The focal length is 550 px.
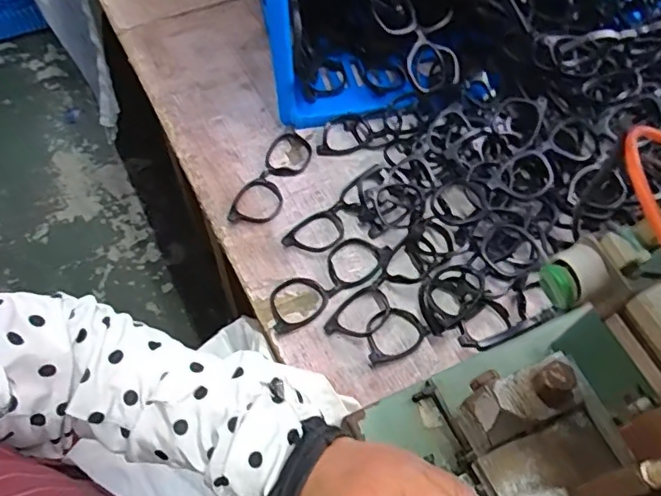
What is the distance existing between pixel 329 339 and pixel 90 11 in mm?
708

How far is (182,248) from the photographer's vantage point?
1.40 metres

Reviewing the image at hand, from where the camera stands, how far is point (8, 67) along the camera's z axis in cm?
168.7

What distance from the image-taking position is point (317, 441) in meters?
0.31

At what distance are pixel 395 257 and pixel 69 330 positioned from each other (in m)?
0.33

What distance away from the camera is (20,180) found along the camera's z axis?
4.913 feet

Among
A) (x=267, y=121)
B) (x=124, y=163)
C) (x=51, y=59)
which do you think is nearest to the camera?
(x=267, y=121)

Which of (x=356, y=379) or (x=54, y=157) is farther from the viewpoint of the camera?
(x=54, y=157)

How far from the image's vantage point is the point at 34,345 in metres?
0.31

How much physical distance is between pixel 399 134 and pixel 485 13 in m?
0.16

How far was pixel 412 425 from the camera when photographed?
17.15 inches

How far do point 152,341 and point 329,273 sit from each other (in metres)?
0.23

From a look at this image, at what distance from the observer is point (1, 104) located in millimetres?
1639

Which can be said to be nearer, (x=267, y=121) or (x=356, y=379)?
(x=356, y=379)

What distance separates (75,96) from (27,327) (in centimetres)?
151.7

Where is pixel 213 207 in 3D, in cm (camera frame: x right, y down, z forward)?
(-12.4, -4.3, 58.9)

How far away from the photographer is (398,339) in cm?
51.6

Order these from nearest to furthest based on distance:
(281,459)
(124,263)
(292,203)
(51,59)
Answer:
(281,459) < (292,203) < (124,263) < (51,59)

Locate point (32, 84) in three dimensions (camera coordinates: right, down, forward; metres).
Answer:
(-0.882, -0.479, 1.666)

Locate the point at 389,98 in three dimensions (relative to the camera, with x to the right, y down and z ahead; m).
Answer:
(0.066, -0.168, 0.641)

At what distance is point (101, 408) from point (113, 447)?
29 mm

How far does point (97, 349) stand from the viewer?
0.33 m

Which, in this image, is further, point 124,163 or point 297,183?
point 124,163
